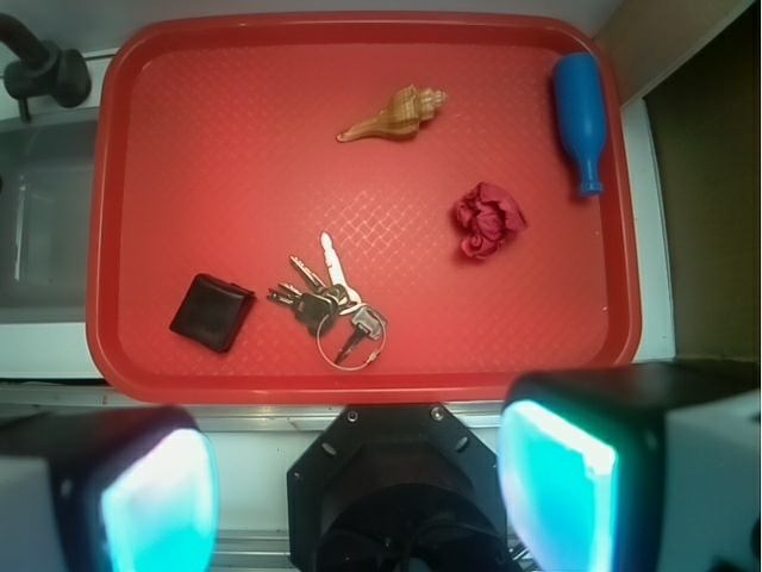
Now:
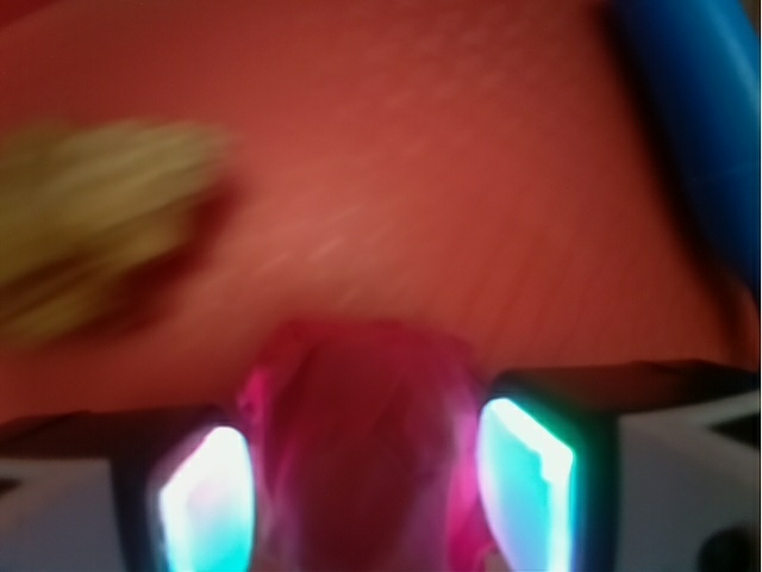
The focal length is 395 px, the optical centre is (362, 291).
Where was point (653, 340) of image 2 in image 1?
[535, 168]
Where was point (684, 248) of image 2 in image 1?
[555, 142]
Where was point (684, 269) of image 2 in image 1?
[553, 149]
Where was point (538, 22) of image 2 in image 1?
[515, 62]
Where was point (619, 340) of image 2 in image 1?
[522, 164]
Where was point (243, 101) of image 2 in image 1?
[419, 70]
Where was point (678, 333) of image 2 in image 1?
[547, 169]
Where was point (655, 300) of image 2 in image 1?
[539, 156]
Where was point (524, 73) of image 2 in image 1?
[505, 77]
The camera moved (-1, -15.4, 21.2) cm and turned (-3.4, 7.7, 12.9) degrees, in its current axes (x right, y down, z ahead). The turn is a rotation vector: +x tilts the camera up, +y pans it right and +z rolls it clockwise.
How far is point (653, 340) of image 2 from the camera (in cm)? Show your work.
Match in image 1: (535, 168)
Lens distortion: too large to triangulate
Depth ≈ 10.3 cm
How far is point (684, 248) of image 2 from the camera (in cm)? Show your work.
Match in image 1: (555, 142)
Lens distortion: too large to triangulate
Depth ≈ 10.6 cm
